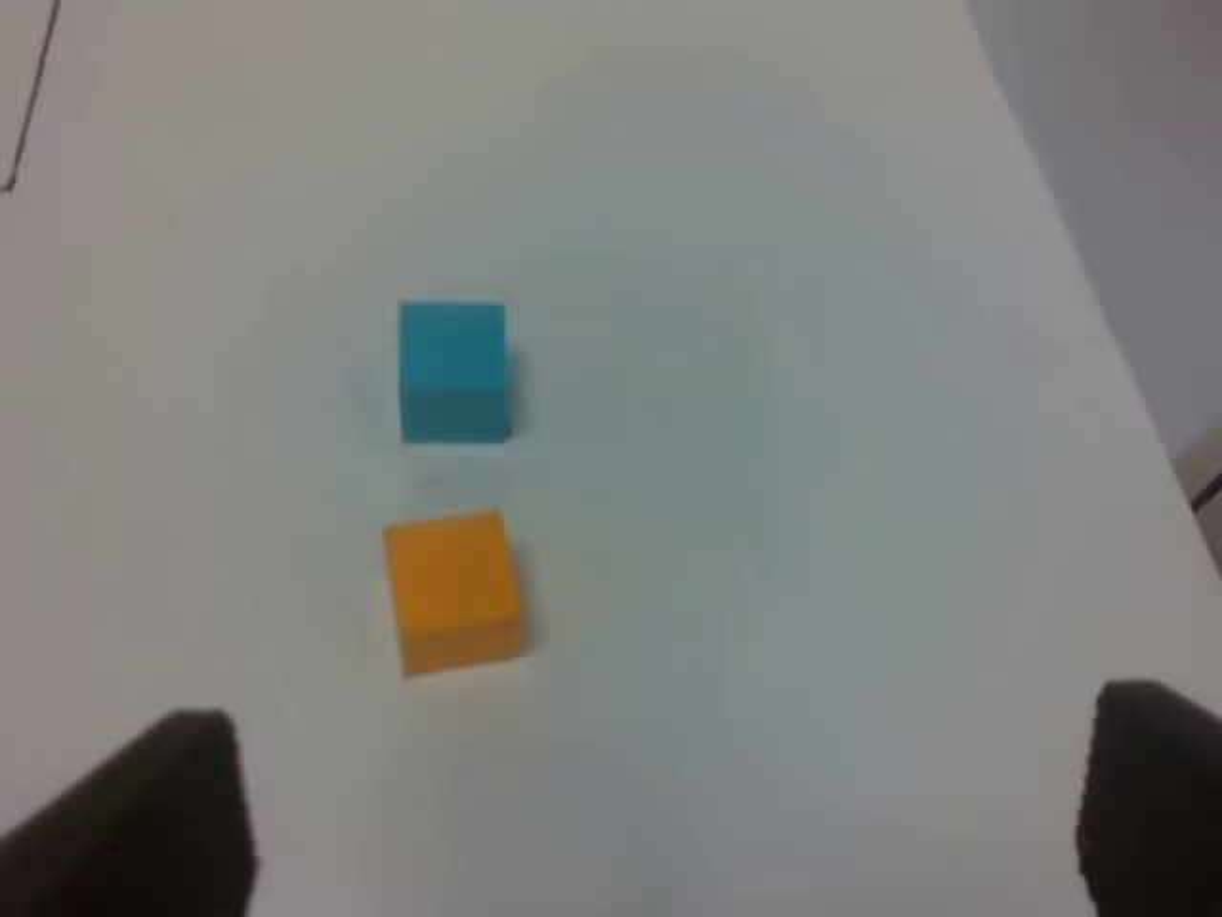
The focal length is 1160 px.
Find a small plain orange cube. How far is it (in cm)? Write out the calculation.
Pixel: (451, 564)
Edge pixels: (444, 518), (467, 665)
Apparent size = sqrt((467 - 444)^2 + (665 - 518)^2) = 149 px
True size: about 5.2 cm
Distance = focal length * true size / apparent size = 1160 * 5.2 / 149 = 40.5 cm
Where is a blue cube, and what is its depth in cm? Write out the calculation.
Pixel: (451, 342)
Edge pixels: (454, 302), (454, 442)
Apparent size = 442 - 302 = 140 px
True size: about 5.4 cm
Distance = focal length * true size / apparent size = 1160 * 5.4 / 140 = 44.7 cm
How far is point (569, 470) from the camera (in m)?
0.462
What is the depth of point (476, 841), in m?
0.378
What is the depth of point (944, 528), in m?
0.469
